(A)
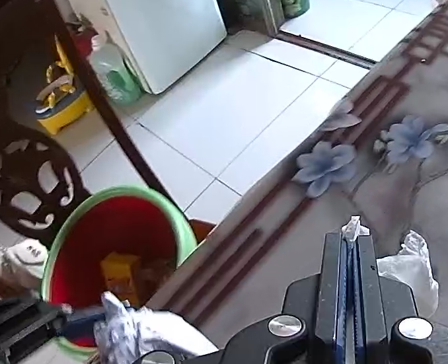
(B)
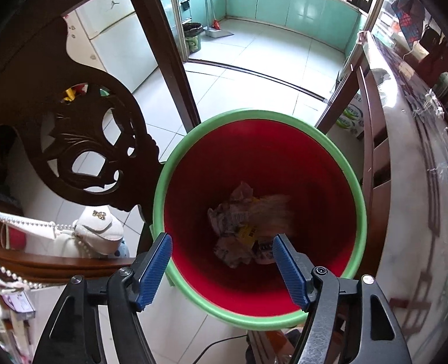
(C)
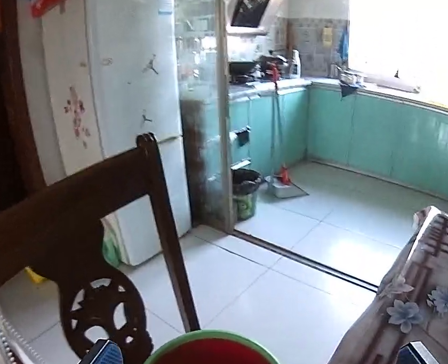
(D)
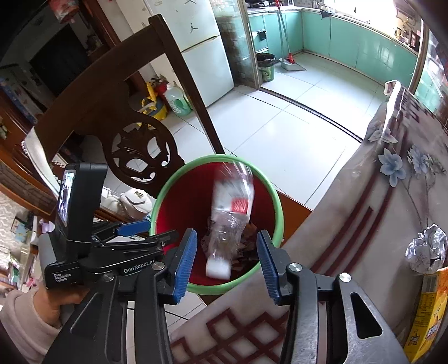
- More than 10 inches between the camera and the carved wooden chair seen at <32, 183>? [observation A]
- yes
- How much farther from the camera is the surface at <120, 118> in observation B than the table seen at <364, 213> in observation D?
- 2.0 inches
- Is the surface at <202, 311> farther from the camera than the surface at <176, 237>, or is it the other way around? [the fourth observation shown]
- the surface at <176, 237>
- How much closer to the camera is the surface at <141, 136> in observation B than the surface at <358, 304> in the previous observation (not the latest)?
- 43.4 inches
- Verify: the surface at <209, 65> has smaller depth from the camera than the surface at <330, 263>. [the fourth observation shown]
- no
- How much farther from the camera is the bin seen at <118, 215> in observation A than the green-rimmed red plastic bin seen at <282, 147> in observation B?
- 14.4 inches
